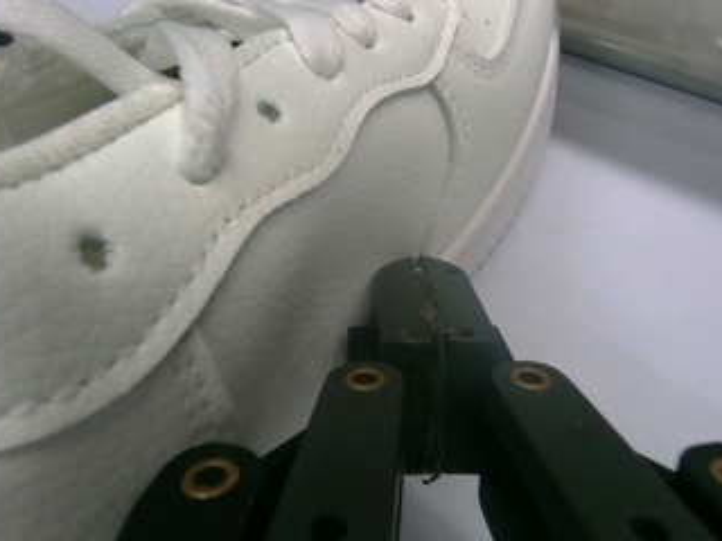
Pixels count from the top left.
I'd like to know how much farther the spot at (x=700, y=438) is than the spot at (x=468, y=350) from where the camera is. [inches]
1.5 inches
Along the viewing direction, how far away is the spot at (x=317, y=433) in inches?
2.4 inches
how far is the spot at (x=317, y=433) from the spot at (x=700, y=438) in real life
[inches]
4.1 inches
